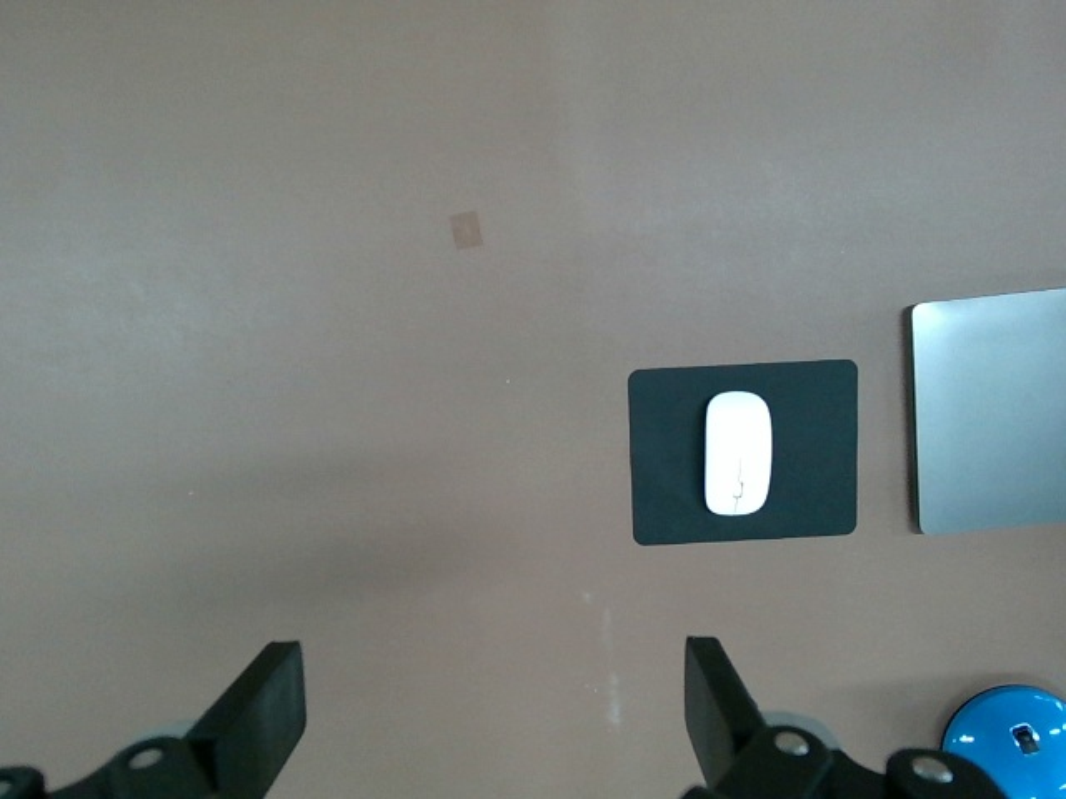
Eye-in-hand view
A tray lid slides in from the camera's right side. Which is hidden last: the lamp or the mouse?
the mouse
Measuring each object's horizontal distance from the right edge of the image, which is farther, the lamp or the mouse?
the mouse
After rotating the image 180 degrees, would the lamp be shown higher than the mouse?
yes
